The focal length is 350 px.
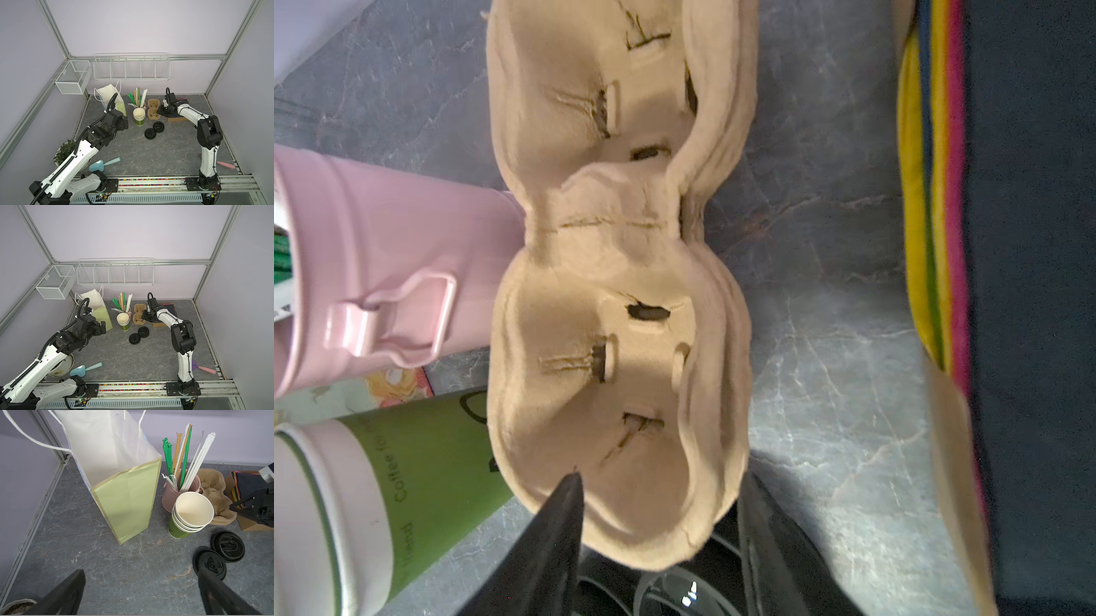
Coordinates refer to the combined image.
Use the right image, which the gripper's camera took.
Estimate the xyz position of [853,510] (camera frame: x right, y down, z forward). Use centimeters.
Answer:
(6.9, 7.9, 15.2)

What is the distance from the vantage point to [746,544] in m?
0.08

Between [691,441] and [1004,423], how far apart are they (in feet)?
0.24

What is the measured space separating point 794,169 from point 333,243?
0.573ft

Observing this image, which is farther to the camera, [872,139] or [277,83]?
[277,83]

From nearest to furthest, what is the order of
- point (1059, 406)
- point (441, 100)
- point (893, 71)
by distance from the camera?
1. point (1059, 406)
2. point (893, 71)
3. point (441, 100)

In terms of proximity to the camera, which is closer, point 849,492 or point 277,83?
point 849,492

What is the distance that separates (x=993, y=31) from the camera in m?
0.08

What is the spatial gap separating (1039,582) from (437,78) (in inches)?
14.72

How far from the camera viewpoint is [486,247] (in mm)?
162

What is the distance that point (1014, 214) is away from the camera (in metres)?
0.08

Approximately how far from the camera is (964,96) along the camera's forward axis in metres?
0.08

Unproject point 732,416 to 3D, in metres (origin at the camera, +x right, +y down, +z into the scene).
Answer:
(0.014, 0.030, 0.106)

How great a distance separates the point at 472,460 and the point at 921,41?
8.85 inches

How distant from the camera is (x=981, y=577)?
8.8 cm

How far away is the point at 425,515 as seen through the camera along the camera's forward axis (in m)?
0.14

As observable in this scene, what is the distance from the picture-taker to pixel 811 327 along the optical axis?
0.15 m
